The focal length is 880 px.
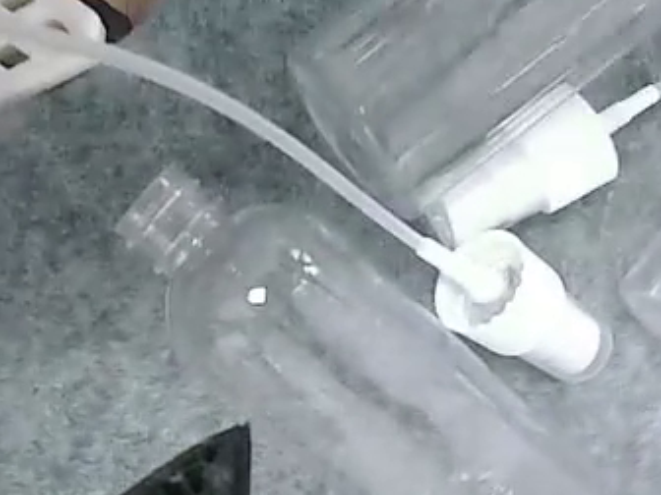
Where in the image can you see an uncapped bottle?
(368, 380)

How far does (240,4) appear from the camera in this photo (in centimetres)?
19.7

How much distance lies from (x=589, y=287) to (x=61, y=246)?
123 millimetres

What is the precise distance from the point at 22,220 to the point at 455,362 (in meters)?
0.103

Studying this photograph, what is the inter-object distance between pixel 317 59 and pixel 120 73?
0.043m

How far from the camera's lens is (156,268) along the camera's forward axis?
0.199 meters

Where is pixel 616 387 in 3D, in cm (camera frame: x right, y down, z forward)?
(7.1, 3.5, 21.6)

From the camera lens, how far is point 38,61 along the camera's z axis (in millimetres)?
178

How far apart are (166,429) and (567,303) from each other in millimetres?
97

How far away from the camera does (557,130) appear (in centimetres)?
19.5

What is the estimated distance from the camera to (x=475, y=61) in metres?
0.196

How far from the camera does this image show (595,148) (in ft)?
0.634

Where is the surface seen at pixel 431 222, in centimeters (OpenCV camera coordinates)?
(2.4, -0.6, 20.7)

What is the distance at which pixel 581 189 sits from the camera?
197 mm

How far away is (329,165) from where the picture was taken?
203mm
